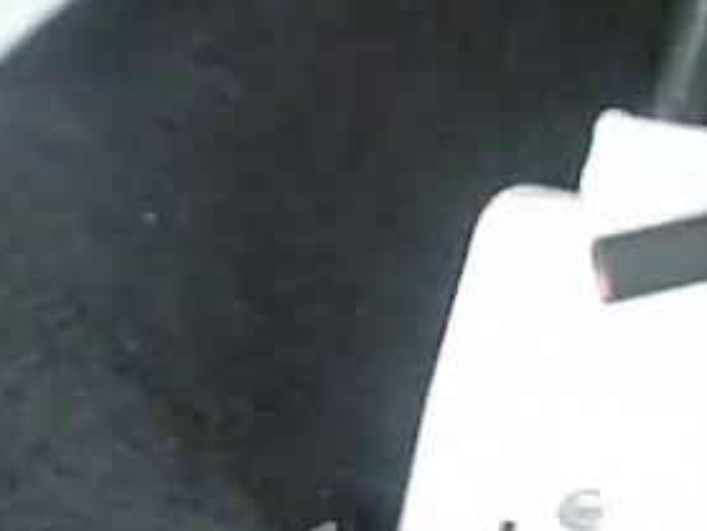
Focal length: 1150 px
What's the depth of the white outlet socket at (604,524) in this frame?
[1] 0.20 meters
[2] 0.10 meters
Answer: [2] 0.10 meters
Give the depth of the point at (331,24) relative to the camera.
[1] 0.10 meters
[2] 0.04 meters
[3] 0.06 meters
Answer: [1] 0.10 meters
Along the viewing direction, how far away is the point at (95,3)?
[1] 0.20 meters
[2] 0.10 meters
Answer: [2] 0.10 meters
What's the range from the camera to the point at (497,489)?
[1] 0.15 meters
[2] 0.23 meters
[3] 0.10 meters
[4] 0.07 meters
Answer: [3] 0.10 meters
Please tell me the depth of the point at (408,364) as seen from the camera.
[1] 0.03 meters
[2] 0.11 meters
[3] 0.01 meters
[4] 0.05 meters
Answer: [2] 0.11 meters
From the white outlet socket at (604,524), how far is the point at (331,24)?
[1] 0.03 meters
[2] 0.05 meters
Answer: [2] 0.05 meters
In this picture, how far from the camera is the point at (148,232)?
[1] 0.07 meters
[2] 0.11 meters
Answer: [2] 0.11 meters
